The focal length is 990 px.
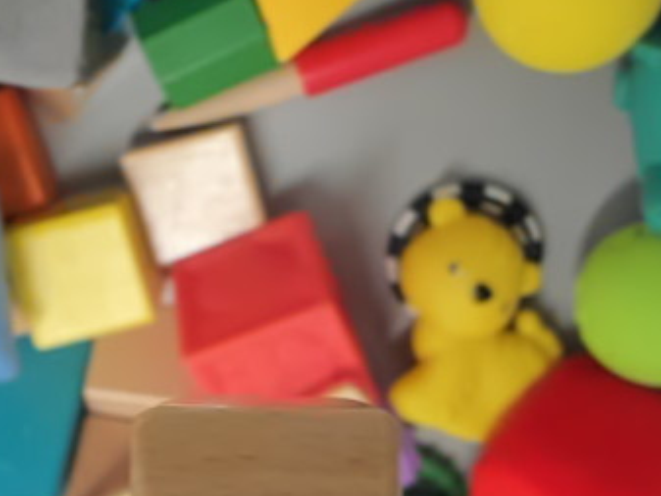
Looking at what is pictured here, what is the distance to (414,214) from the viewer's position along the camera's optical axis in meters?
0.383

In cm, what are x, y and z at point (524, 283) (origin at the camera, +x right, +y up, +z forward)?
(7.4, -1.3, 37.9)

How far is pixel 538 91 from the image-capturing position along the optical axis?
377 millimetres

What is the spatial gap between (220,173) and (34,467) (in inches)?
5.08

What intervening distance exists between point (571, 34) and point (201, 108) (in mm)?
130

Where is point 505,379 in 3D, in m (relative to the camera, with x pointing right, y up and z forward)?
(0.066, -0.050, 0.375)

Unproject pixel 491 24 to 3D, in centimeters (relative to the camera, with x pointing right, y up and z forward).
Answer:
(5.4, 7.5, 33.7)

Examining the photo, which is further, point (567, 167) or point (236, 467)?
point (567, 167)

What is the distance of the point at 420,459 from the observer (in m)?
0.403

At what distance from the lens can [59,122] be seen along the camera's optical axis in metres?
0.373

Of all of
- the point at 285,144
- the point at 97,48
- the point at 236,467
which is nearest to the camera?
the point at 236,467

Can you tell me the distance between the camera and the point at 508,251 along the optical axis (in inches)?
14.45

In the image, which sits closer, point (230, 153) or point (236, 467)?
point (236, 467)

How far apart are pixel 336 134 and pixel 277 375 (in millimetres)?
102

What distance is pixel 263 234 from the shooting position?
362 mm

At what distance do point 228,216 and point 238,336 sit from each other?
58 millimetres

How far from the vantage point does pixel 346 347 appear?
12.87 inches

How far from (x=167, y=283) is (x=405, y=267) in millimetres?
91

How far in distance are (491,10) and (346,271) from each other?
11.7cm

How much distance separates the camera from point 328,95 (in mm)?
375

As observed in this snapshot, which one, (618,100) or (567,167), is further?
(567,167)

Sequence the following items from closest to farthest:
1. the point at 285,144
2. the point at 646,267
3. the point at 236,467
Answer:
the point at 236,467
the point at 646,267
the point at 285,144

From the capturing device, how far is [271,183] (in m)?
0.384
